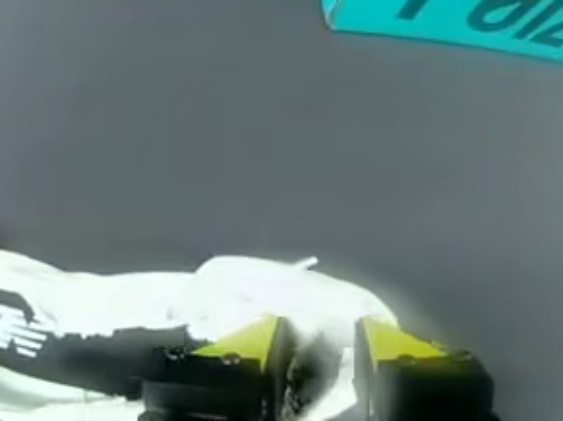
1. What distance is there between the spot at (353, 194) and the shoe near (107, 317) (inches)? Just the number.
7.1
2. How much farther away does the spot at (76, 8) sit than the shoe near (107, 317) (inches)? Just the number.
2.4
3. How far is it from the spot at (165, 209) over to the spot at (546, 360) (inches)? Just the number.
13.1
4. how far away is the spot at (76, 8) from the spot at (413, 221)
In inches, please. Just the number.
12.3
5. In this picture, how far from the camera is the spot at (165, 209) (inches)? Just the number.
10.3
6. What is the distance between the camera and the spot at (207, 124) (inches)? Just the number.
10.8
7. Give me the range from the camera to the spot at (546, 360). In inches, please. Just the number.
11.3
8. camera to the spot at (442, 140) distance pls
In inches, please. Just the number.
11.8
